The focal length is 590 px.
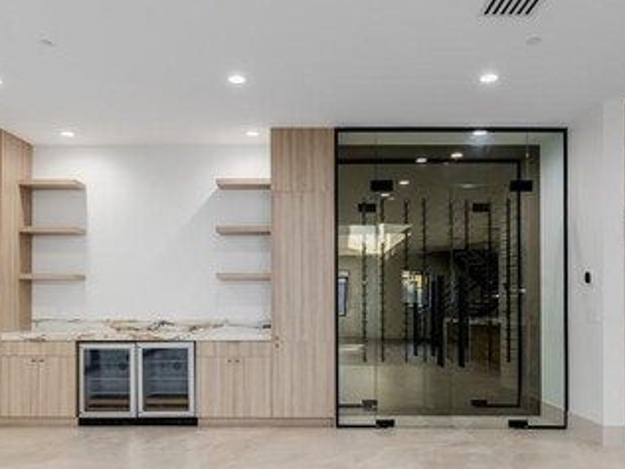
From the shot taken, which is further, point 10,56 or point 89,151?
point 89,151

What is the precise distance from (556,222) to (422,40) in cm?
313

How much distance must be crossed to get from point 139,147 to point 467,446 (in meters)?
4.82

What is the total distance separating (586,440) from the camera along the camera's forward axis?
573 centimetres

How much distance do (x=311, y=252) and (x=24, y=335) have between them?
10.5 ft

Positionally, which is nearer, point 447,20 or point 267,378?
point 447,20

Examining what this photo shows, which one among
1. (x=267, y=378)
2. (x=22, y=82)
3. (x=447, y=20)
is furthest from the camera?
(x=267, y=378)

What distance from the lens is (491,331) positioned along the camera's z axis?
6648 millimetres

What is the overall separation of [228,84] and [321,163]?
1.62 metres

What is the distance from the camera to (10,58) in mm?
4465

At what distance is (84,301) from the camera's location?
263 inches

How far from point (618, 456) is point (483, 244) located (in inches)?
97.4

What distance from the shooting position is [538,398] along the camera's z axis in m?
6.56

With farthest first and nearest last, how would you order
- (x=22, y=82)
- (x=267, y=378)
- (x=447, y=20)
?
(x=267, y=378) → (x=22, y=82) → (x=447, y=20)

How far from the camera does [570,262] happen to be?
6.41 meters

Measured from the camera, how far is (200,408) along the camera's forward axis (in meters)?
6.06

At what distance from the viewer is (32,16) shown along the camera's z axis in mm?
3861

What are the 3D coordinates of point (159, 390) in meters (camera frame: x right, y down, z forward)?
(-1.66, 1.69, 6.14)

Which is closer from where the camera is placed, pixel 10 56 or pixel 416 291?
pixel 10 56

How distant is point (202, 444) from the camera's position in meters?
5.27

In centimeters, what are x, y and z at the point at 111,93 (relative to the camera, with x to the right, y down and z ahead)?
(-178, -122, 526)

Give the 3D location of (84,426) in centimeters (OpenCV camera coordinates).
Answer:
(-243, 204, 593)

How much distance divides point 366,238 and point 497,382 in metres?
2.18
